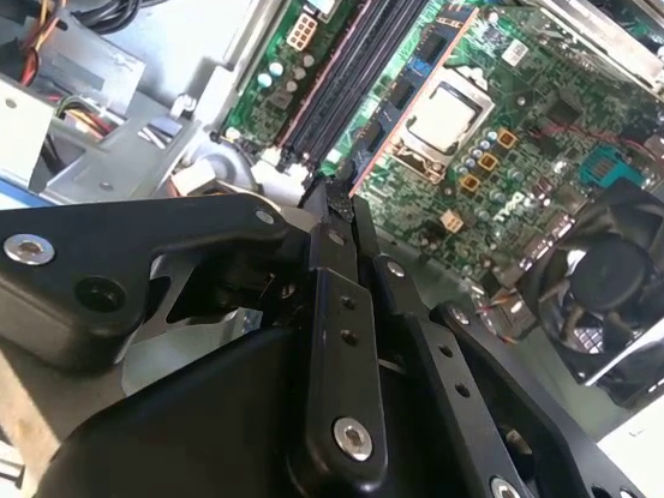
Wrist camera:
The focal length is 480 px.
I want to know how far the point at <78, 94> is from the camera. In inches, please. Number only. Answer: 9.9
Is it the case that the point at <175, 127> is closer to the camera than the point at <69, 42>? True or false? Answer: false
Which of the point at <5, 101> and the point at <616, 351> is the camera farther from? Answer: point at <616, 351>
